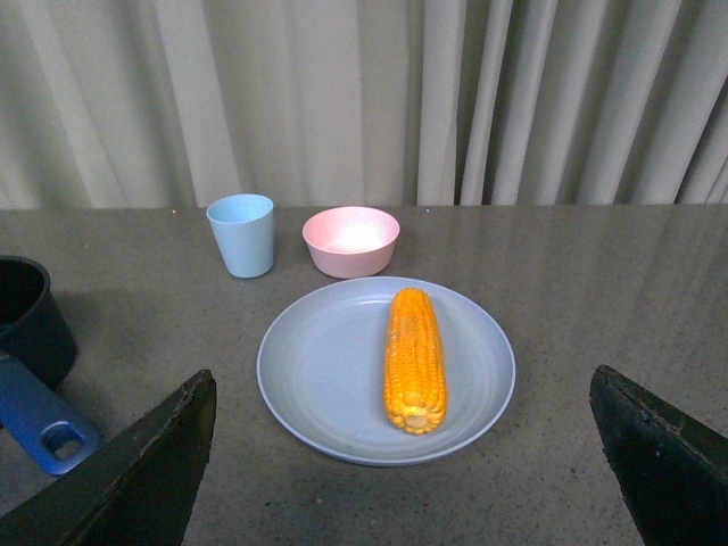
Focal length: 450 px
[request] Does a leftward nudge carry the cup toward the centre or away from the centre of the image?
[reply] away from the centre
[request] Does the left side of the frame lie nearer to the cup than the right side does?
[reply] yes
